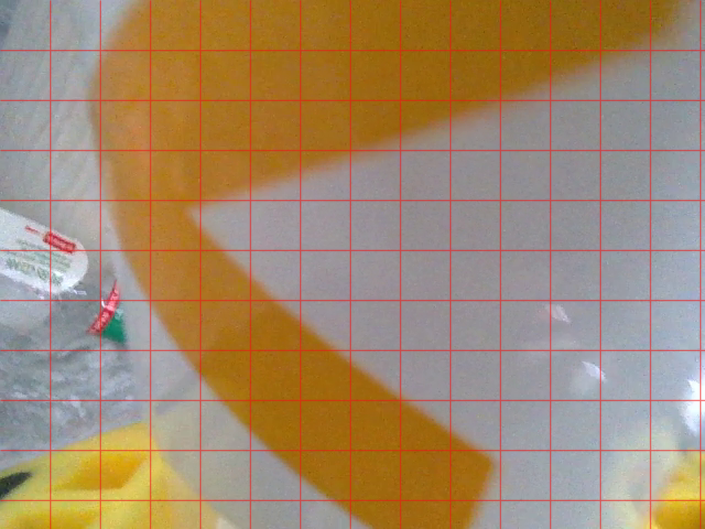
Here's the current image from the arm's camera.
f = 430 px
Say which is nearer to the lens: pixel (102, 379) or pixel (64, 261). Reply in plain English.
Between pixel (64, 261) and pixel (102, 379), the nearer to the camera turns out to be pixel (64, 261).

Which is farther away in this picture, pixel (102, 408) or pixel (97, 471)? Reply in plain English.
Measured from the camera, the farther of pixel (102, 408) and pixel (97, 471) is pixel (102, 408).

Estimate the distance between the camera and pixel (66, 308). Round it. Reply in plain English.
From the lens, pixel (66, 308) is about 31 cm away.

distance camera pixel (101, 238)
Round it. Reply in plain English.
The image puts pixel (101, 238) at a depth of 29 cm.

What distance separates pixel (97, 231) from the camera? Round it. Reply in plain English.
From the viewpoint of this photo, pixel (97, 231) is 28 cm away.

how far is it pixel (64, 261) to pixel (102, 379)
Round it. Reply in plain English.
The direct distance between pixel (64, 261) and pixel (102, 379) works out to 9 cm.

